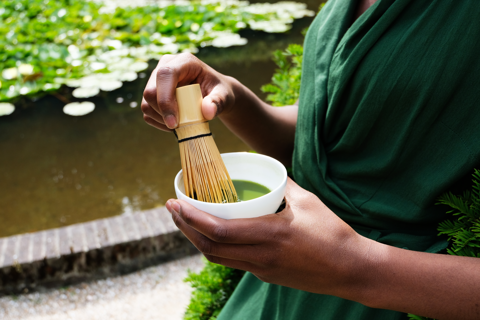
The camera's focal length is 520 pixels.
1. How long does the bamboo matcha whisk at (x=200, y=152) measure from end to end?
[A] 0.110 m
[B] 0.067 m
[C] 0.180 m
A
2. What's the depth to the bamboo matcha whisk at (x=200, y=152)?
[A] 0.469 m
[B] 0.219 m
A
